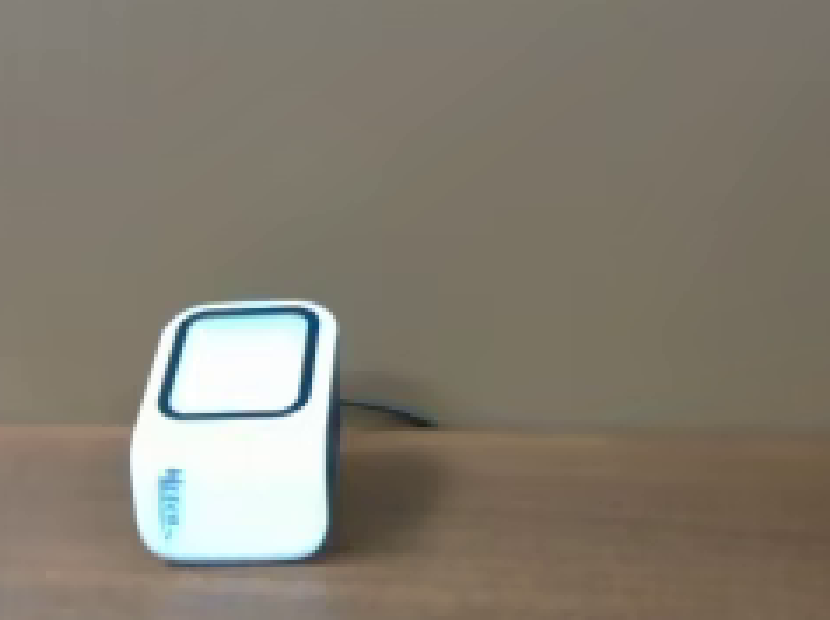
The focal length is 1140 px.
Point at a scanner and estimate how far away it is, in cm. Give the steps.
Position in the image: (236, 439)
Opposite edges: (134, 432), (337, 432)
Size in pixels = 337 - 134 = 203 px
Physical size: about 9.3 cm
Depth = focal length * physical size / size in pixels = 1140 * 9.3 / 203 = 52.2 cm
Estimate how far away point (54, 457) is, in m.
0.650
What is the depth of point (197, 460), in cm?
50.6
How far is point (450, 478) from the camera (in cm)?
59.0
